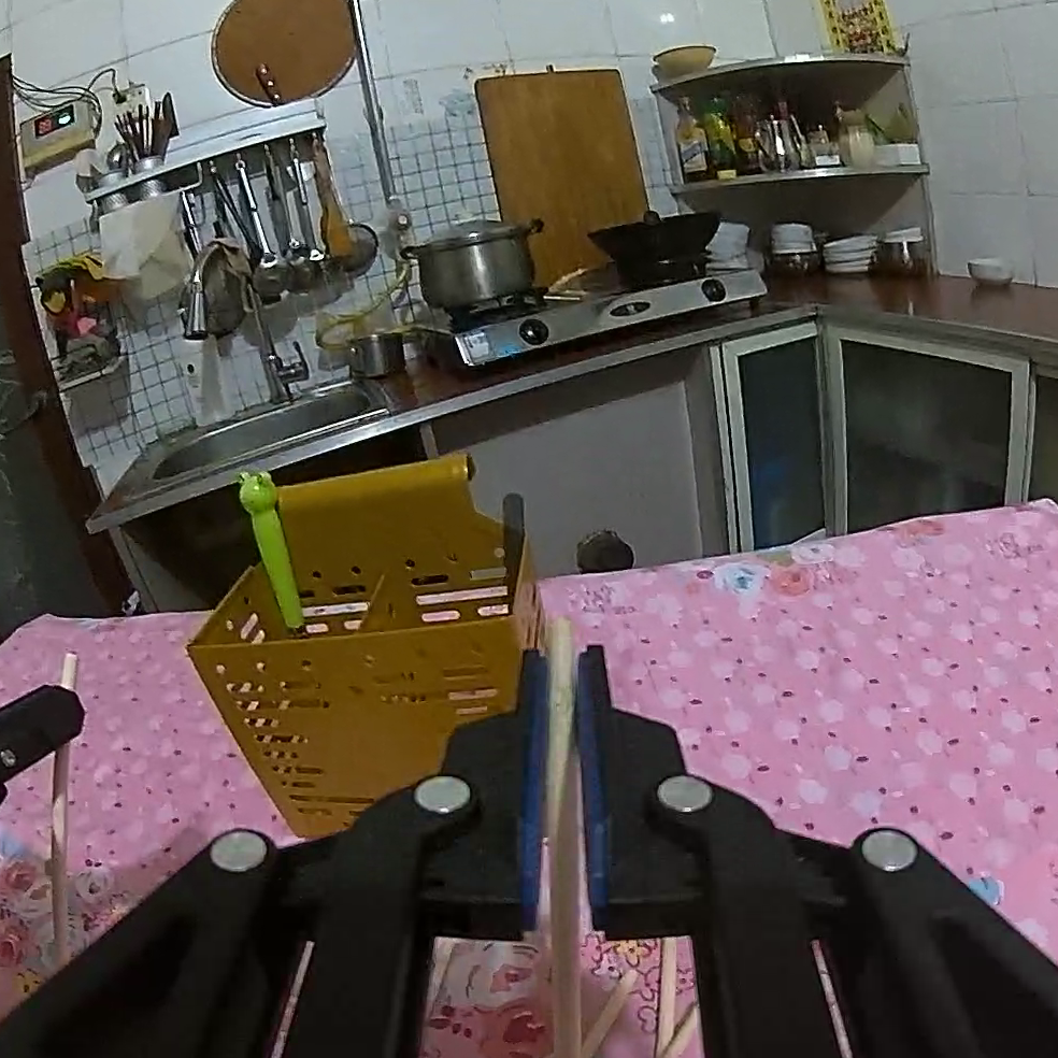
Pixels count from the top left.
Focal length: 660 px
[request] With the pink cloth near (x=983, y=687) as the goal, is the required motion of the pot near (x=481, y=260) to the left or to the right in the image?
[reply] right
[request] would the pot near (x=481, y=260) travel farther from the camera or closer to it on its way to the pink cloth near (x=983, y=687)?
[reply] closer
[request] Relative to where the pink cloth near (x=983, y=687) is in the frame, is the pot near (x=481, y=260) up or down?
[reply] up
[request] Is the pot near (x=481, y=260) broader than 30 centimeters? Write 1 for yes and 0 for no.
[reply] 0
